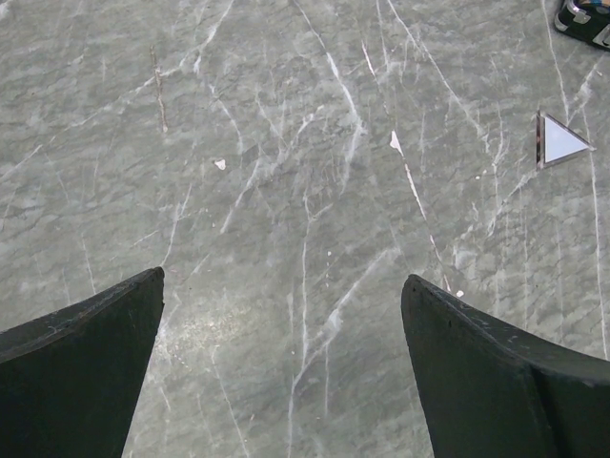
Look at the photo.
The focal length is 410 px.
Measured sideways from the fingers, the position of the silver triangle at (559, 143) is 11.0 inches to the right.
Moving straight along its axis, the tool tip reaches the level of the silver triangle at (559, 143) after 10.4 inches.
